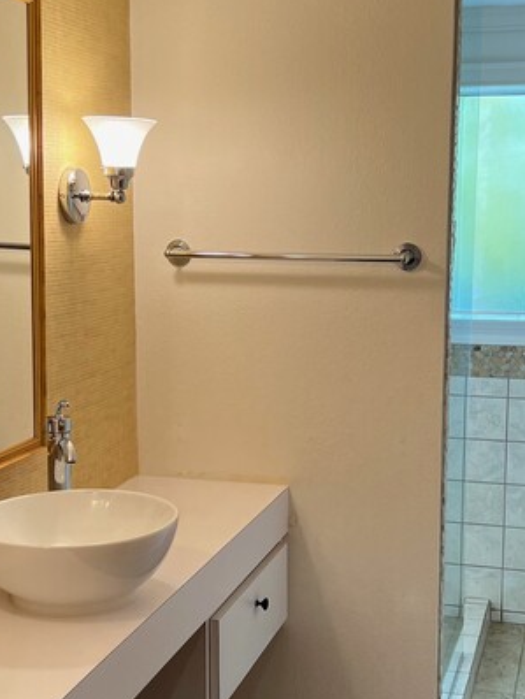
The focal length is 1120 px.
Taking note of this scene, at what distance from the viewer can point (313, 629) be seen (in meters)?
2.94

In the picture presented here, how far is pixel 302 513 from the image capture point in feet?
9.55

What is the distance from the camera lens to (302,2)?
8.99 ft

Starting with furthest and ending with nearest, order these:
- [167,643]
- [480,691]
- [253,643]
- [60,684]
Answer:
[480,691], [253,643], [167,643], [60,684]

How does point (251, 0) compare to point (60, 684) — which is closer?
point (60, 684)

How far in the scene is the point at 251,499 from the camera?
2.78m

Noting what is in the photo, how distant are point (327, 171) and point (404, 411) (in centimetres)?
63

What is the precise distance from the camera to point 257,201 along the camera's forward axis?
2841 millimetres

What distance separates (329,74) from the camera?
2748 millimetres

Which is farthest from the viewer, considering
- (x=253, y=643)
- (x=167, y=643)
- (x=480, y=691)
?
(x=480, y=691)

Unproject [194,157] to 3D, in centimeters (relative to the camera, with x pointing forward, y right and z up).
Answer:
(287, -17, 49)

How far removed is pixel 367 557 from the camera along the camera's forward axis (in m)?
2.88

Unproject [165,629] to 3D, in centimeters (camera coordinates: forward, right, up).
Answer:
(212, -18, -53)

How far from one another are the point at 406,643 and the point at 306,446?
1.87 ft

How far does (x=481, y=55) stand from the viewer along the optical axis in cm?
406

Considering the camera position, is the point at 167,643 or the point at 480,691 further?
the point at 480,691

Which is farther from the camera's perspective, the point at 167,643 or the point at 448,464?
the point at 448,464

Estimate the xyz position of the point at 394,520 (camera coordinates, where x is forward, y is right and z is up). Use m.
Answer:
(2.84, 0.34, -0.44)

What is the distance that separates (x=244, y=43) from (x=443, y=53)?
1.62ft

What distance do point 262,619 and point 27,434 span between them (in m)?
0.76

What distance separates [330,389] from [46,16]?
1.12m

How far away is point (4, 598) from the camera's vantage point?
212cm

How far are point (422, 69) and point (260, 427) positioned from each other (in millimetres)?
980
